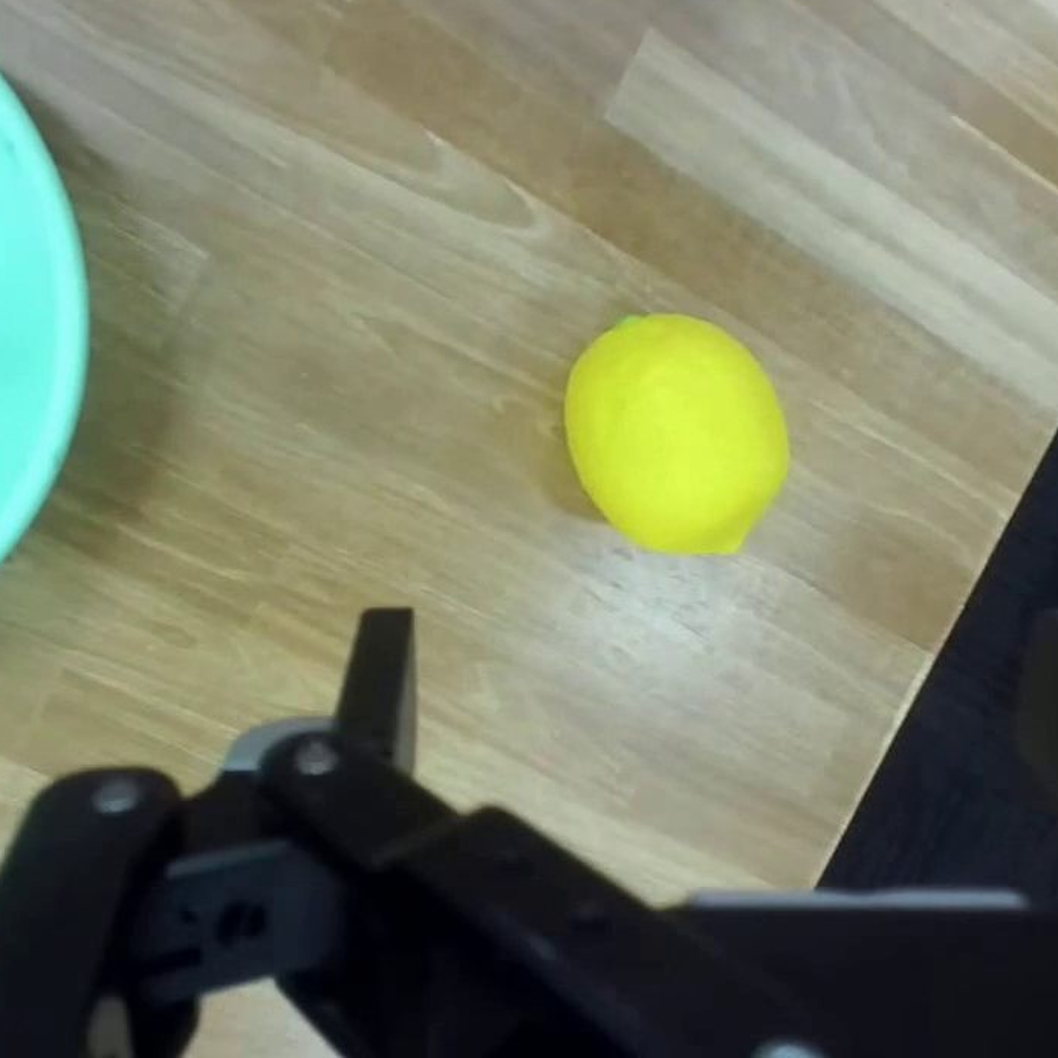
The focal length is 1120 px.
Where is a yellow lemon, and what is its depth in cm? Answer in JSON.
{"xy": [678, 436], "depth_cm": 25.3}
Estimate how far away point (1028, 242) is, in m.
0.324
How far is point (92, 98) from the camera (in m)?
0.268
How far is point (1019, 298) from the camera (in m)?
0.325
